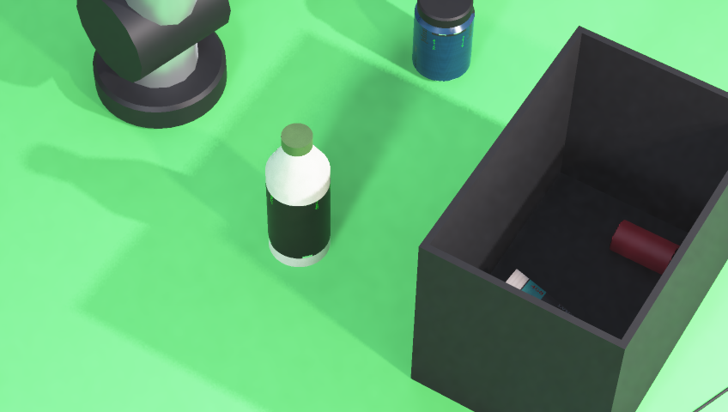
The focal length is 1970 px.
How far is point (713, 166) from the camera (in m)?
1.89
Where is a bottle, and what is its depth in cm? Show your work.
Pixel: (298, 199)
Edge pixels: (266, 194), (330, 194)
Size in pixels = 330 - 266 = 64 px
Actual size ≈ 6.1 cm
Distance from the camera = focal length · actual size / size in pixels = 1970 · 6.1 / 64 = 187.8 cm
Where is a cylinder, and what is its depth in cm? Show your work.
Pixel: (643, 246)
Edge pixels: (636, 262), (650, 233)
Size in pixels = √((650 - 636)² + (262 - 233)²) = 32 px
Actual size ≈ 3.2 cm
Distance from the camera = focal length · actual size / size in pixels = 1970 · 3.2 / 32 = 197.0 cm
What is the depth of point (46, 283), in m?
1.95
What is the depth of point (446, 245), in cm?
176.2
